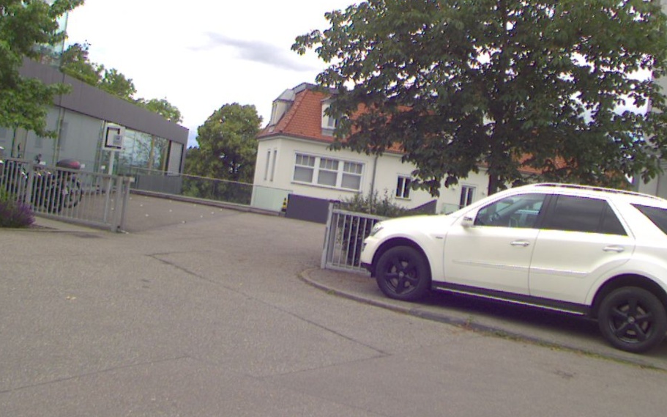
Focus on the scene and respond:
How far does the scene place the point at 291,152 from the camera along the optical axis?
39.4m

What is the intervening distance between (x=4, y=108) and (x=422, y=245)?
756 cm

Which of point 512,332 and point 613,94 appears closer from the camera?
point 512,332

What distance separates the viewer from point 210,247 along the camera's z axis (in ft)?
47.4

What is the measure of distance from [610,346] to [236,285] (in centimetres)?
472

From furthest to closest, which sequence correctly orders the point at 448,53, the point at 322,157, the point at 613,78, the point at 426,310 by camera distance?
1. the point at 322,157
2. the point at 448,53
3. the point at 613,78
4. the point at 426,310

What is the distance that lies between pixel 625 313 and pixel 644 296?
0.97ft

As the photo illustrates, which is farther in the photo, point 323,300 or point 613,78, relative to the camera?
point 613,78

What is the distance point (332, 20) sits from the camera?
47.0ft

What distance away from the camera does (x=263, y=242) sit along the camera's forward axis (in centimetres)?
1733

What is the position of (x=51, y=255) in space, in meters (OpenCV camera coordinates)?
(-3.88, 0.61, 9.86)

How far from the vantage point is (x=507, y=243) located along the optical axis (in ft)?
30.2

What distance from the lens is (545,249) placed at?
29.4ft

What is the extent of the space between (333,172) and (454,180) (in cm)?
2813

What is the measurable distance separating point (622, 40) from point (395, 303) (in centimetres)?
510

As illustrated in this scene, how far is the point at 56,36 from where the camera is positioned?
13466 millimetres

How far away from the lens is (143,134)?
36835 millimetres

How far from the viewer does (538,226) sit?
908 centimetres

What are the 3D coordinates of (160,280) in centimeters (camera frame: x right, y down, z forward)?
(-223, 88, 927)

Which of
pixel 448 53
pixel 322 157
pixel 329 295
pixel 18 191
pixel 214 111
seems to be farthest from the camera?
pixel 214 111

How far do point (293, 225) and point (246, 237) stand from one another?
846 cm

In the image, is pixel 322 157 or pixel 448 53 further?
pixel 322 157

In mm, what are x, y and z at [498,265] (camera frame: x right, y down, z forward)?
(2071, 686, 9204)
